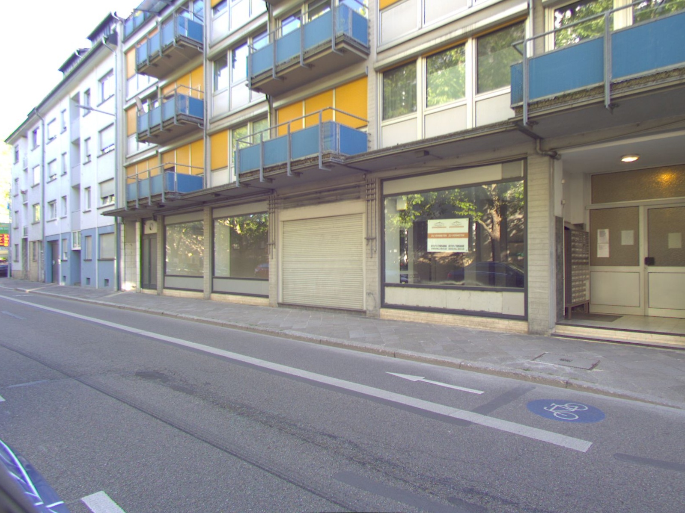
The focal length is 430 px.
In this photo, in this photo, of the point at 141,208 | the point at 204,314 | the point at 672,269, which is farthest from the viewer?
the point at 141,208

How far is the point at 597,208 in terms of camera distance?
927 centimetres

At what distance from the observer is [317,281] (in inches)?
471

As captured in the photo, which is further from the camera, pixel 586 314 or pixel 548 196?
pixel 586 314

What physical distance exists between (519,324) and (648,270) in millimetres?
3121

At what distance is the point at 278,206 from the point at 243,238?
901 cm

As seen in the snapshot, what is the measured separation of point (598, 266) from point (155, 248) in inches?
677

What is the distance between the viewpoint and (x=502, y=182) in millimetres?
8443

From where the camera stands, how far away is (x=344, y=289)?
11.3 metres

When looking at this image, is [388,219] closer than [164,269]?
Yes

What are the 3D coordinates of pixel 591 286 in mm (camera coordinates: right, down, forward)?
(5503, 652, 9256)

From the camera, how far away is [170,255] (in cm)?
1895

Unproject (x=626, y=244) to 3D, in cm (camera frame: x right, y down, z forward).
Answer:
(605, -24, 887)

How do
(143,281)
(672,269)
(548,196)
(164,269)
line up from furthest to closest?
(143,281) → (164,269) → (672,269) → (548,196)

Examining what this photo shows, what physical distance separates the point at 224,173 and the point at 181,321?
5.62 m

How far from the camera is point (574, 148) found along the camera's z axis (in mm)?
7527

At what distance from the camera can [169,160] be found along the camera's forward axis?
722 inches

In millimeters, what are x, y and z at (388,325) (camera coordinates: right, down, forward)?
(1035, 1486, 9479)

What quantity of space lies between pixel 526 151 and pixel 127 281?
65.2ft

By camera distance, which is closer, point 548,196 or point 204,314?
point 548,196

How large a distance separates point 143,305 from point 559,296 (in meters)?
13.7

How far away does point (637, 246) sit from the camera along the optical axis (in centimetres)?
871

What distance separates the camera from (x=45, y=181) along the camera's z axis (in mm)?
32345
